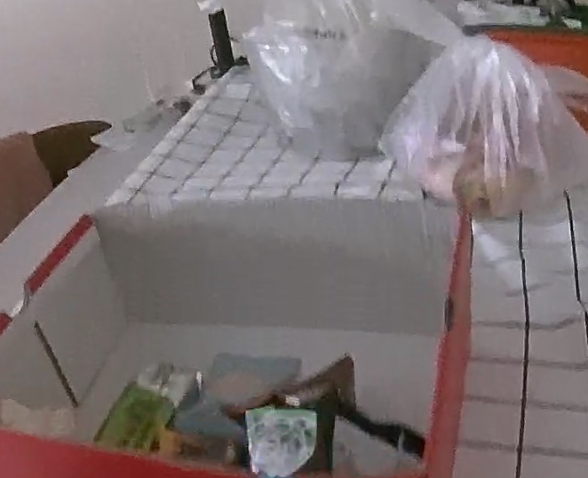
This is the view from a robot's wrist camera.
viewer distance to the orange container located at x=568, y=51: 58.5 cm.
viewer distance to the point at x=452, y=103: 57.9 cm.
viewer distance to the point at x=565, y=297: 47.1 cm.
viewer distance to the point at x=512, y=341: 44.8 cm.
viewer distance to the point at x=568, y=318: 45.1 cm.
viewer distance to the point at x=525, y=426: 38.1 cm.
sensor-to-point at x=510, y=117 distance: 54.3 cm.
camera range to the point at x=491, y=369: 43.0 cm.
